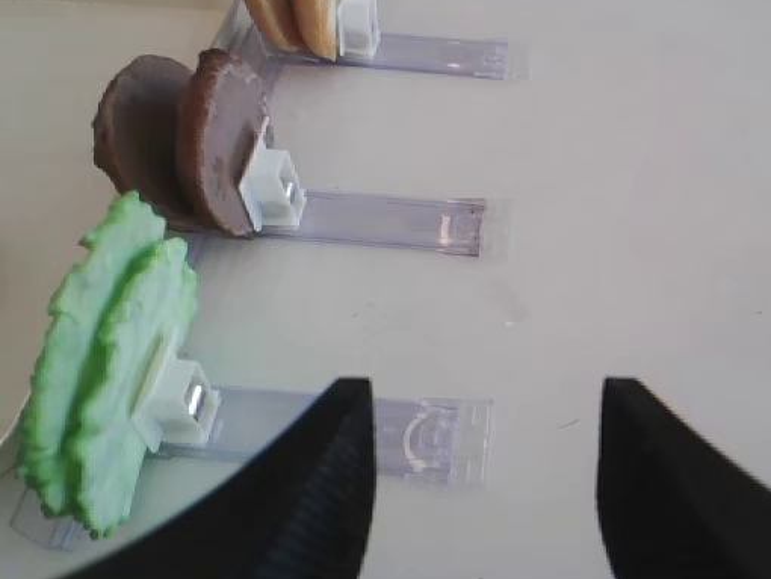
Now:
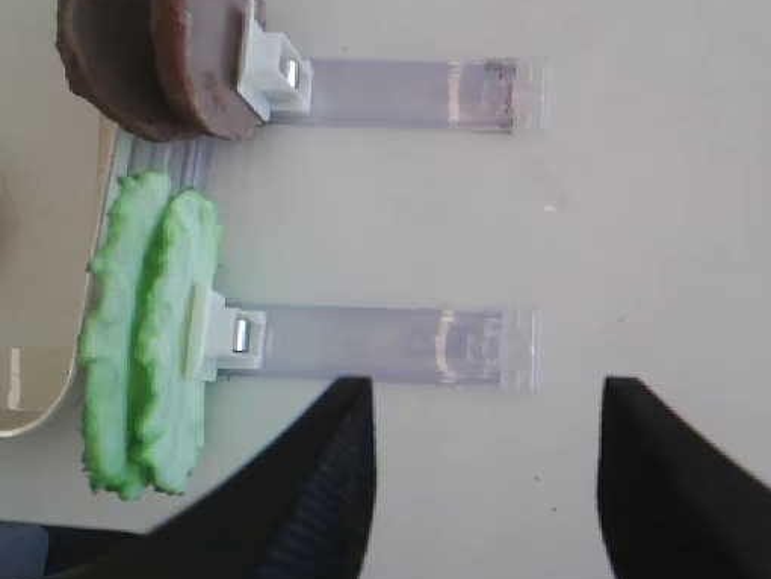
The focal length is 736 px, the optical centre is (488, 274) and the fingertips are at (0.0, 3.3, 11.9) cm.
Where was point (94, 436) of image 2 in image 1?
[35, 417]
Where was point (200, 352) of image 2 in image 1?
[152, 391]
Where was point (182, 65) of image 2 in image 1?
[198, 139]
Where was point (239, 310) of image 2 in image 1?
[198, 367]
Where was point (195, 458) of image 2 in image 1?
[117, 523]
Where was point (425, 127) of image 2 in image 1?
[400, 249]
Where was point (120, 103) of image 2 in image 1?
[133, 175]
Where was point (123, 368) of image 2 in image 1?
[76, 356]
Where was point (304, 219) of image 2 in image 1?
[277, 317]
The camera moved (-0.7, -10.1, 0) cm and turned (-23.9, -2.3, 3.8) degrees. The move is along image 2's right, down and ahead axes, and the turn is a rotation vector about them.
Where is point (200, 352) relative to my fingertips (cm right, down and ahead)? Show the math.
In image 1: (152, 391)
Lens distortion: small
Corrected for the turn = (152, 391) rotated by (23.9, 2.3, -3.8) degrees = (181, 101)
Parallax in y = 101 - 352 = -251 px
Pixels from centre = 101 - 274 = -173 px
Depth = (focal length * move down - pixels from centre * move ahead) / parallax = (736 * (-10.1) - (-173) * 0) / (-251) = (-7433.6 - 0) / (-251) = -7433.6 / (-251) = 29.6 cm
Right of the camera = (x - centre x) * depth / focal length = (200 - 488) * 29.6 / 736 = -11.6 cm
Down from the camera = (y - centre y) * depth / focal length = (352 - 274) * 29.6 / 736 = 3.1 cm
From the fingertips = (right, down, depth) - fingertips = (-11.6, 3.1, 29.6) - (0.0, 3.3, 11.9) = (-11.6, -0.2, 17.7) cm
Between the fingers? no
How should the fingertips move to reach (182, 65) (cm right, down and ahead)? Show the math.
In image 1: (198, 139)
Lens distortion: small
Corrected for the turn = (198, 139) rotated by (23.9, 2.3, -3.8) degrees = (162, -198)
Parallax in y = -198 - 65 = -263 px
Pixels from centre = -198 - 274 = -472 px
Depth = (focal length * move down - pixels from centre * move ahead) / parallax = (736 * (-10.1) - (-472) * 0) / (-263) = (-7433.6 - 0) / (-263) = -7433.6 / (-263) = 28.3 cm
Right of the camera ≈ -11.7 cm
Down from the camera ≈ -7.9 cm
From the fingertips = (right, down, depth) - fingertips = (-11.7, -7.9, 28.3) - (0.0, 3.3, 11.9) = (-11.7, -11.2, 16.4) cm
Between the fingers? no
